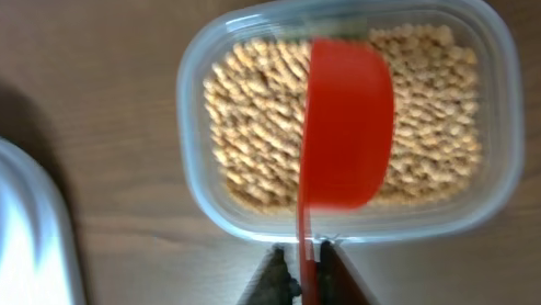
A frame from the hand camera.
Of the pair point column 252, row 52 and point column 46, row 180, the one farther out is point column 46, row 180.
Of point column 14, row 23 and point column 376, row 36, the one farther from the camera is point column 14, row 23.
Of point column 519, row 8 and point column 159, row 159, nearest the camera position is point column 519, row 8.
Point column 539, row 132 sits twenty-one centimetres from the camera.
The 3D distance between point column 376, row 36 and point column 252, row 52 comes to seven centimetres.
